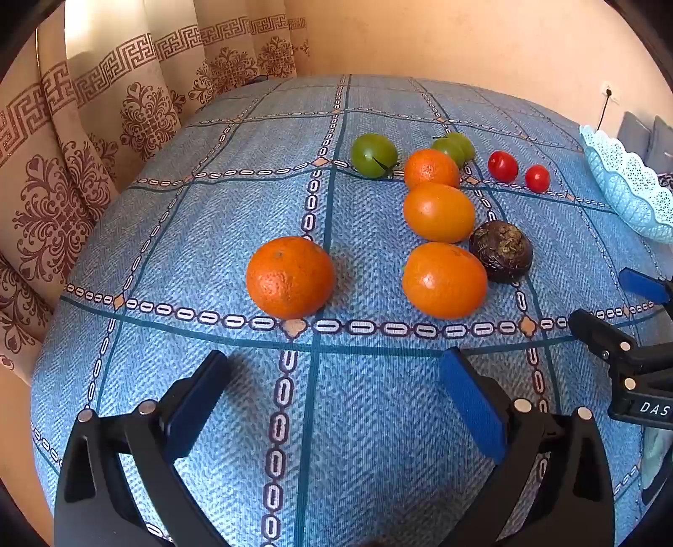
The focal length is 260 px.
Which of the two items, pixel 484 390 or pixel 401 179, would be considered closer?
pixel 484 390

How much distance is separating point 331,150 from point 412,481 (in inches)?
8.95

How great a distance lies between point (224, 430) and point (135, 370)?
0.066 meters

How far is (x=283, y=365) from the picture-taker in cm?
11.0

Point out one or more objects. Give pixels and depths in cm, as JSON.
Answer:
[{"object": "dark wrinkled fruit", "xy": [501, 251], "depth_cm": 11.9}]

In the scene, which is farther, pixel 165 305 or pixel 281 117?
pixel 281 117

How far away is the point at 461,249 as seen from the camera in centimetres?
11.3

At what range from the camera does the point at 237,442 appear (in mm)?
89

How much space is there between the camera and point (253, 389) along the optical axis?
10.4 centimetres

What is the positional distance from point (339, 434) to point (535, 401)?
9.9cm

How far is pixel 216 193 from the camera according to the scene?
0.597 ft

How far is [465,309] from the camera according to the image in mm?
104

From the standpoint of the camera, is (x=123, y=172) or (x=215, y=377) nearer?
(x=215, y=377)

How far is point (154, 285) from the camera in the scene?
0.451ft

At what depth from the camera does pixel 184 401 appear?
0.068 meters

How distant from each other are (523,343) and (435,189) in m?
0.098

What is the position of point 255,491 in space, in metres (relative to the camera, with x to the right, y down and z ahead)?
(-0.032, 0.088, 0.076)

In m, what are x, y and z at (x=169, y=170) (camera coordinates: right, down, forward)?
(-0.174, -0.114, 0.217)
